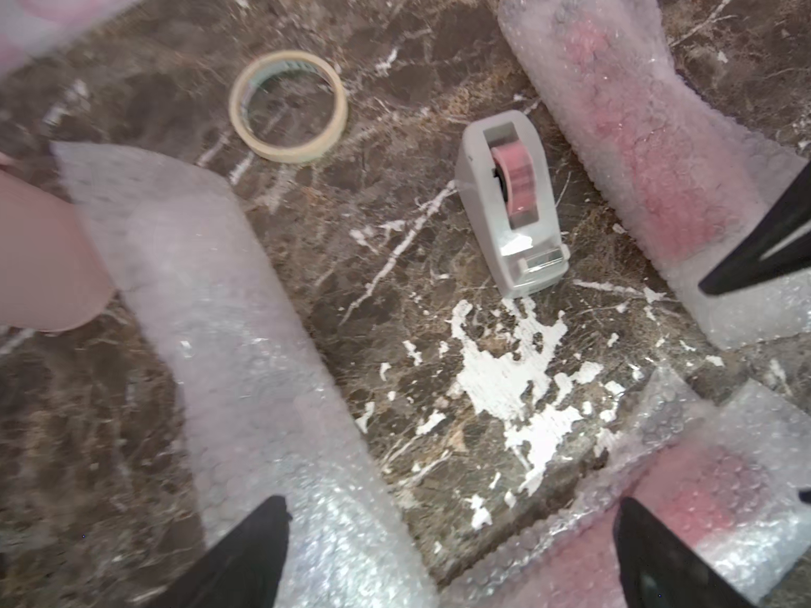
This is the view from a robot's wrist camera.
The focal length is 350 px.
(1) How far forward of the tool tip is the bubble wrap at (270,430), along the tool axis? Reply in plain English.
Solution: Depth-wise, along the approach, the bubble wrap at (270,430) lies in front of the fingers by 3.6 in.
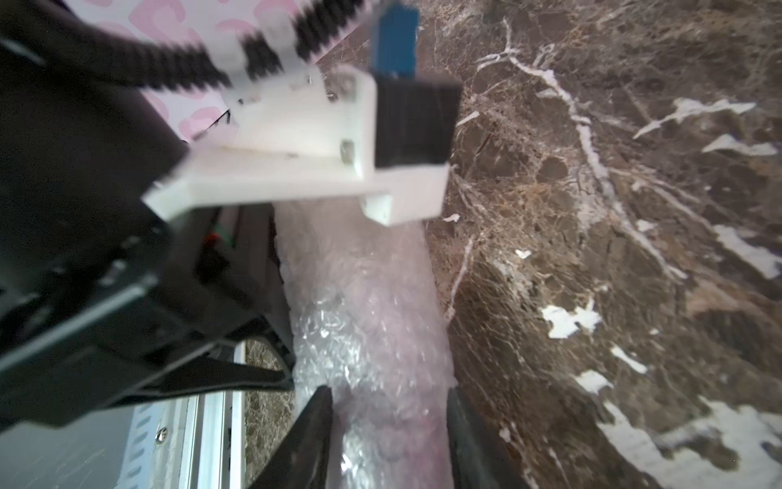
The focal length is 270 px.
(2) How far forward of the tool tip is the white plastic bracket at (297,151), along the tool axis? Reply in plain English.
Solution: Depth-wise, along the approach, the white plastic bracket at (297,151) lies in front of the fingers by 1.1 in.
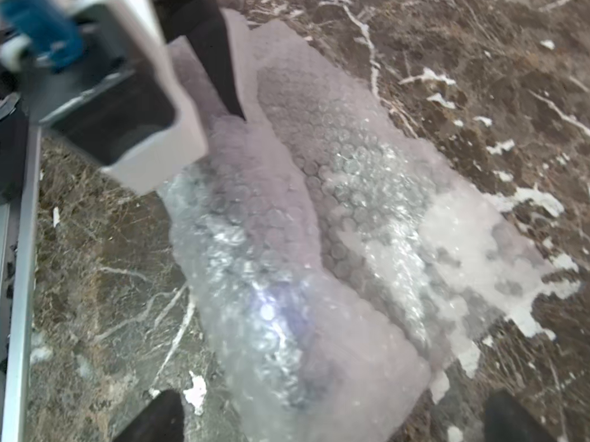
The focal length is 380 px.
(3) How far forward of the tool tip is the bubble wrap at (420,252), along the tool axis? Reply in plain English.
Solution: Depth-wise, along the approach, the bubble wrap at (420,252) lies in front of the fingers by 5.1 in.
